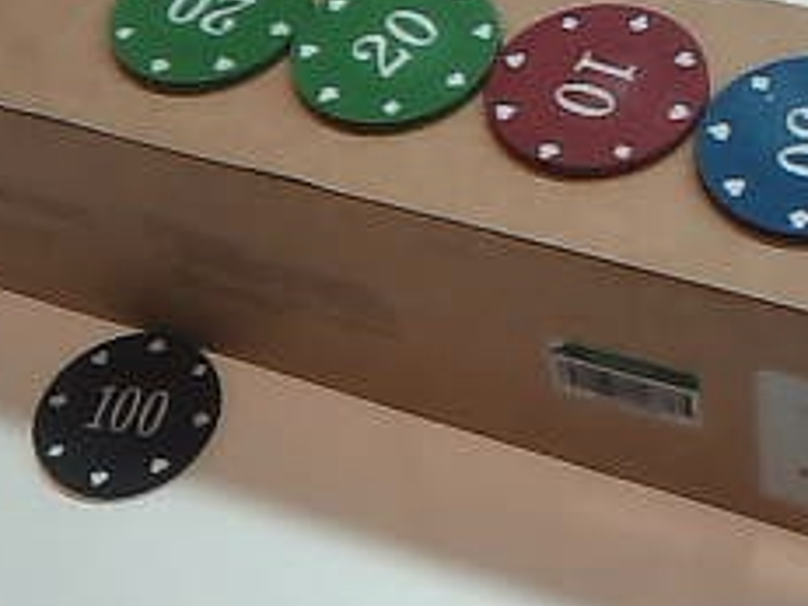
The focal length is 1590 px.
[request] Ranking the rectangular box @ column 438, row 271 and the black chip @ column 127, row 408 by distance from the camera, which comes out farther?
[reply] the black chip
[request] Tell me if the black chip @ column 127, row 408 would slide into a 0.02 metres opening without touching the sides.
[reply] no
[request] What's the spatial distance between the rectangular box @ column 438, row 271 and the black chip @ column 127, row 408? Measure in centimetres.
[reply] ~9.0 centimetres
